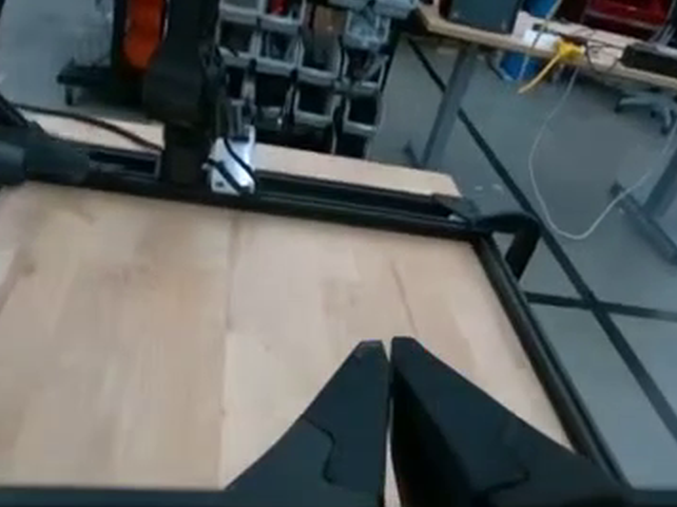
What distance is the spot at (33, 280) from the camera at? 0.55 meters.
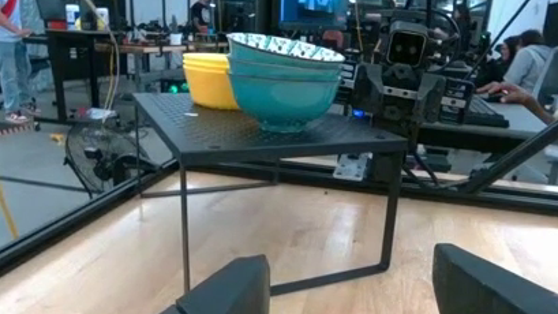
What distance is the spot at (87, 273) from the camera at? 0.46 meters.
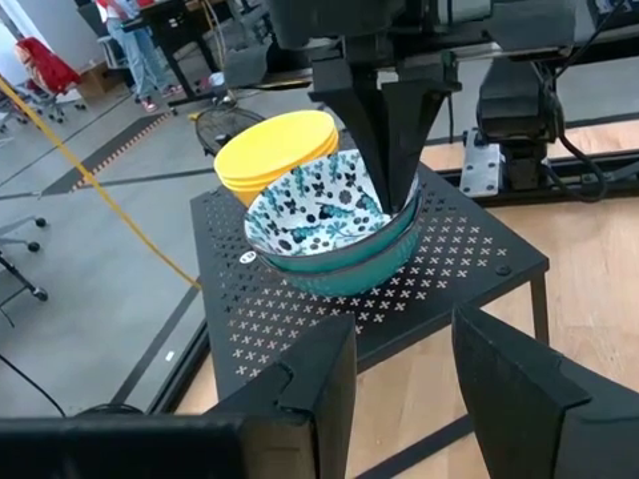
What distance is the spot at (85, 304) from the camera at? 2.42 meters.
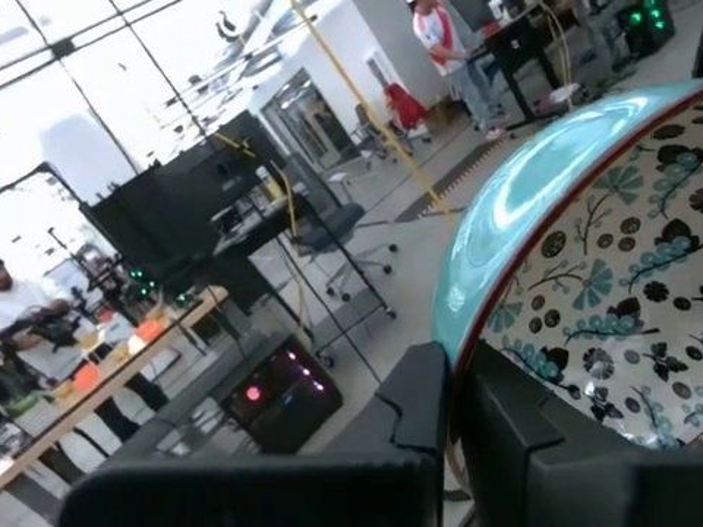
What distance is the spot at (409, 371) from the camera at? 0.08 meters.
